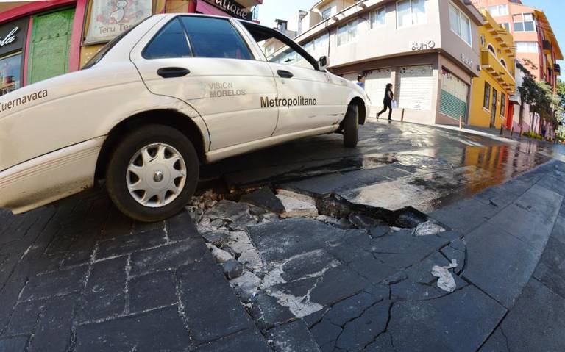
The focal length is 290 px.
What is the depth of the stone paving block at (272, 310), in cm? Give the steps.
Edges: (259, 292), (278, 323)
True span ≈ 18.3 cm
Span in the image = √((278 − 259)² + (323 − 292)²) = 36 px
Distance = focal length × true span / span in the image = 290 × 18.3 / 36 = 147.4 cm
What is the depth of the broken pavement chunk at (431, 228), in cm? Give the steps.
Edges: (413, 233), (445, 228)
True span ≈ 24.6 cm
Span in the image = √((445 − 413)² + (233 − 228)²) = 32 px
Distance = focal length × true span / span in the image = 290 × 24.6 / 32 = 222.9 cm
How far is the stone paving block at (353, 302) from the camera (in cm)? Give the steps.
Edges: (328, 320), (389, 289)
True span ≈ 34.2 cm
Span in the image = √((389 − 328)² + (320 − 289)²) = 68 px
Distance = focal length × true span / span in the image = 290 × 34.2 / 68 = 145.9 cm
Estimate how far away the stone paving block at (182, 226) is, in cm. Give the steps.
Edges: (184, 209), (194, 238)
True span ≈ 23.6 cm
Span in the image = √((194 − 184)² + (238 − 209)²) = 31 px
Distance = focal length × true span / span in the image = 290 × 23.6 / 31 = 220.8 cm
